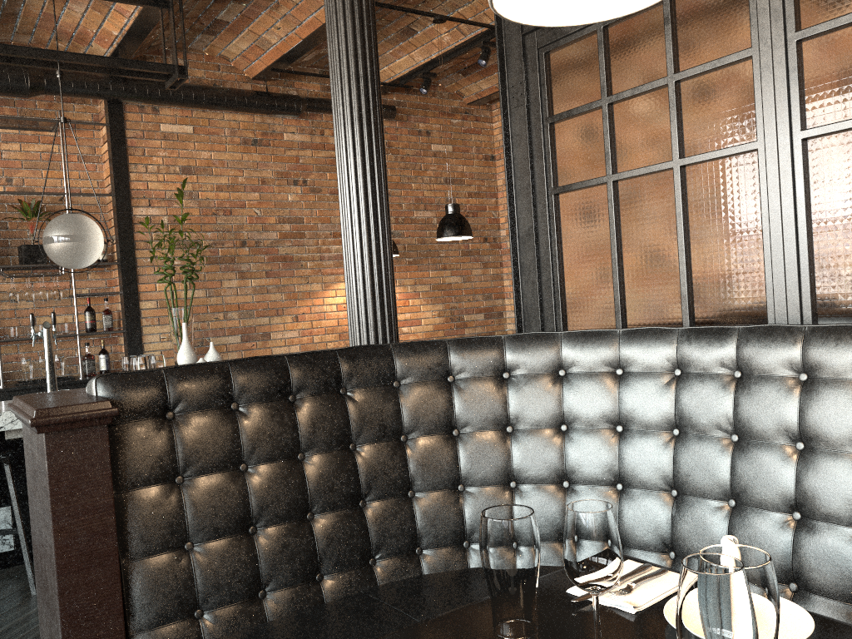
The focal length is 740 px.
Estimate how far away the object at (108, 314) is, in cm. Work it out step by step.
Opposite edges: (106, 297), (107, 331)
Real size: about 28.2 cm
Apparent size = sqrt((107 - 106)^2 + (331 - 297)^2) = 34 px
Depth = focal length * real size / apparent size = 740 * 28.2 / 34 = 613.8 cm
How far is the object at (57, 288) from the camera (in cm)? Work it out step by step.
Opposite edges: (58, 270), (55, 301)
Real size: about 25.2 cm
Apparent size = sqrt((58 - 55)^2 + (301 - 270)^2) = 31 px
Depth = focal length * real size / apparent size = 740 * 25.2 / 31 = 601.5 cm
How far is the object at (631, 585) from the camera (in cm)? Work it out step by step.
Opposite edges: (566, 592), (679, 574)
Real size: about 21.9 cm
Apparent size = sqrt((679 - 566)^2 + (592 - 574)^2) = 114 px
Depth = focal length * real size / apparent size = 740 * 21.9 / 114 = 142.2 cm
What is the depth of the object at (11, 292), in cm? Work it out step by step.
Opposite edges: (10, 276), (14, 304)
Real size: about 22.8 cm
Apparent size = sqrt((14 - 10)^2 + (304 - 276)^2) = 28 px
Depth = focal length * real size / apparent size = 740 * 22.8 / 28 = 602.6 cm
